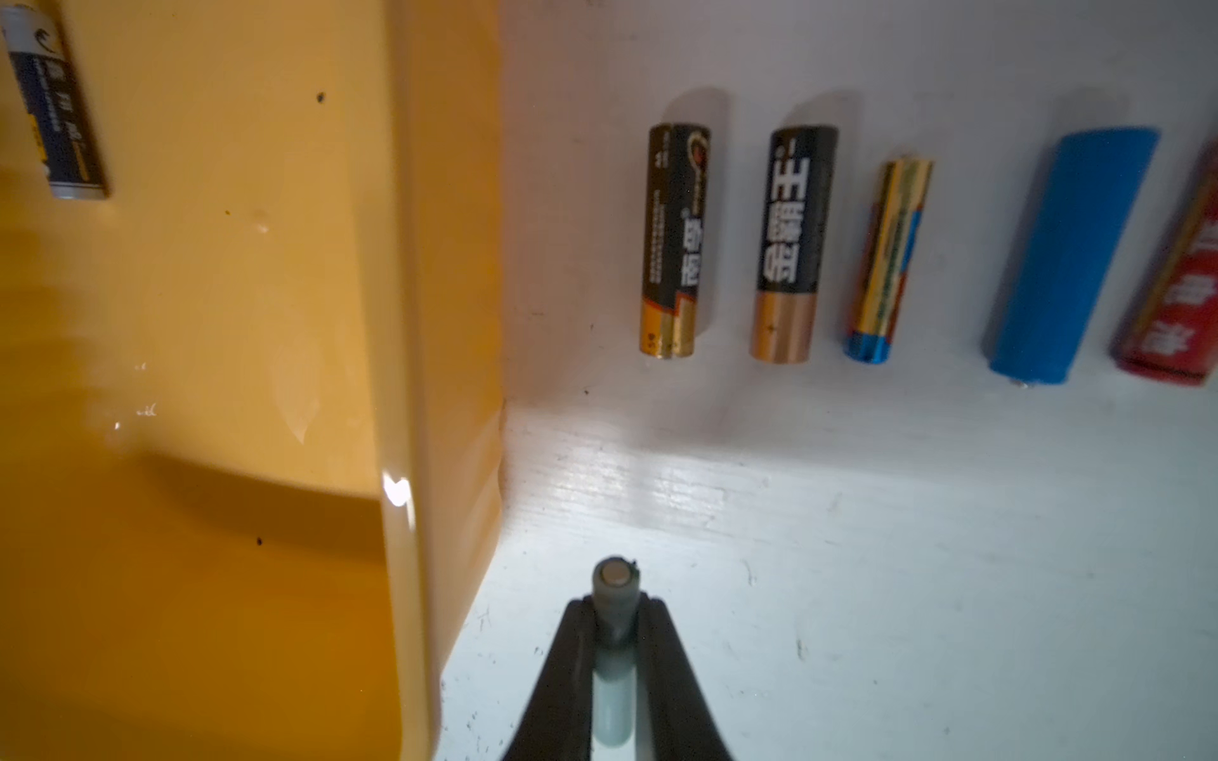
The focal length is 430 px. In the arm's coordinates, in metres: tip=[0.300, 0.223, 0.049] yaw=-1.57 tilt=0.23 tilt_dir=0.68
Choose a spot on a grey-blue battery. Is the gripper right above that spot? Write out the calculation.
Grey-blue battery: pixel (1101, 160)
Going straight down, the gripper lands at: (609, 622)
Gap right in the image ≈ 0.091 m
Gap up in the image ≈ 0.091 m
Image right, in the arm's axes = (cos(yaw), sin(yaw)) = (cos(-1.57), sin(-1.57)) = (0.001, -1.000)
Image up, in the arm's axes = (-sin(yaw), cos(yaw)) = (1.000, 0.001)
Move = gap right · image right + gap up · image up = 0.091 · (0.001, -1.000) + 0.091 · (1.000, 0.001) = (0.091, -0.091) m
Target = tip + move = (0.300, 0.223) + (0.091, -0.091) = (0.391, 0.132) m
Distance to move = √(0.091² + (-0.091)²) = 0.129 m
Lined up (within 0.02 m)? 0.129 ≥ 0.02, so no
